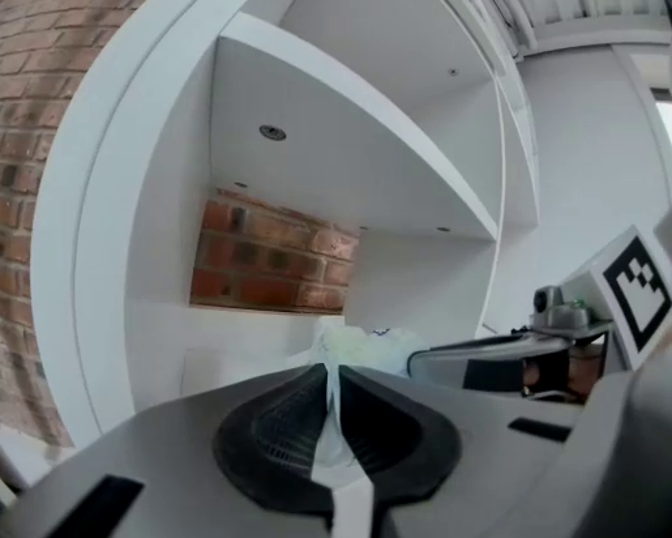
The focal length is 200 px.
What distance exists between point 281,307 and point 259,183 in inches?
10.54

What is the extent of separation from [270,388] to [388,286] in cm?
24.1

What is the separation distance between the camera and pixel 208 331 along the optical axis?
9.56 inches

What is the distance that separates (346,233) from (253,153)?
13.53 inches

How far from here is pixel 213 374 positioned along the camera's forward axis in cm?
20.4

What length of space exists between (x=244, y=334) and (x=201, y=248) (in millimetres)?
162

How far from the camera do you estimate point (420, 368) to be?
12.6 centimetres

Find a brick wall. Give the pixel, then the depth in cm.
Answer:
(272, 256), 36.2 cm

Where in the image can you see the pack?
[368, 348]

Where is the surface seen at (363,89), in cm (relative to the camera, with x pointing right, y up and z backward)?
(1.1, 7.0, -6.1)

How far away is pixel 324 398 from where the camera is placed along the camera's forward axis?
101 millimetres

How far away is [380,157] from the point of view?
0.10 meters

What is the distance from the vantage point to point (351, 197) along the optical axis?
0.570 ft

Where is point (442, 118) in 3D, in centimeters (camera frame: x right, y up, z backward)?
(16.7, 23.1, -23.9)

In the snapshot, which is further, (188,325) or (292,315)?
(292,315)

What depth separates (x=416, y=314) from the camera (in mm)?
243

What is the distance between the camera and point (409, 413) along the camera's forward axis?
5.6 cm

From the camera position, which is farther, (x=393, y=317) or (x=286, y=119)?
(x=393, y=317)
